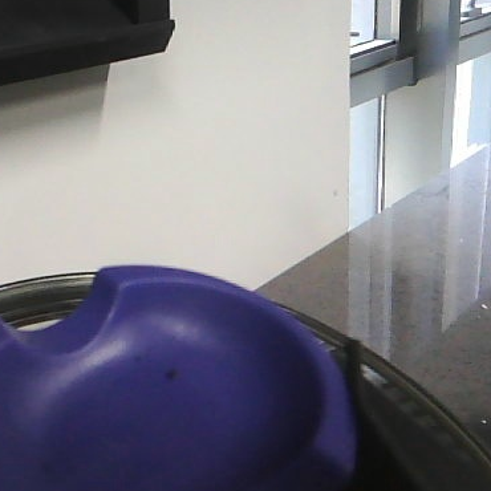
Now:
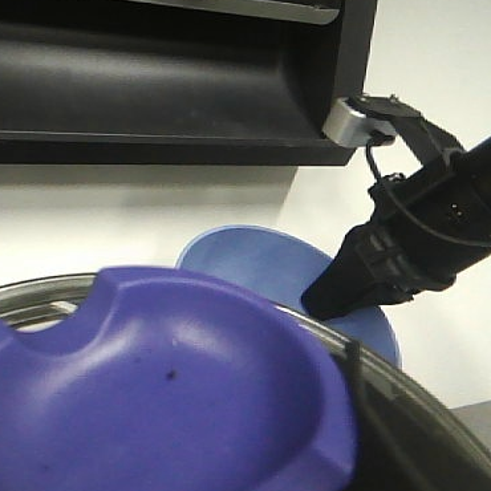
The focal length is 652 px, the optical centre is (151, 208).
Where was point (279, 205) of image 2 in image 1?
[97, 111]
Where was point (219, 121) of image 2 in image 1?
[8, 24]
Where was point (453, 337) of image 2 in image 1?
[285, 201]
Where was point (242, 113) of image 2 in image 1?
[34, 8]
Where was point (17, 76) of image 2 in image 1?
out of view
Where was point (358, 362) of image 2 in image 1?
on the gripper
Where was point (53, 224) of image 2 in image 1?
out of view
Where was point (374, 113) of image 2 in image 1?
moved
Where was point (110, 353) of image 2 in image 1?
moved
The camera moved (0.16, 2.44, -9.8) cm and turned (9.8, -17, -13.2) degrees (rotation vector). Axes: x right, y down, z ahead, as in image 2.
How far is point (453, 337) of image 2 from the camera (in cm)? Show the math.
In image 1: (285, 201)
Lens distortion: small
Without the rotation = (285, 201) rotated by (-9.8, 17, 13.2) degrees = (494, 379)
Parallax in y = 379 - 337 = 42 px
Pixels from centre = 379 - 208 = 171 px
Depth = (focal length × move down - pixels from centre × move ahead) / parallax = (652 × 2.44 - 171 × (-9.8)) / 42 = (1590.88 - (-1675.8)) / 42 = 3266.68 / 42 = 77.8 cm
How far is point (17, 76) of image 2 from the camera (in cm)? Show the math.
In image 1: out of view, so can't triangulate
Depth ≈ 46.8 cm
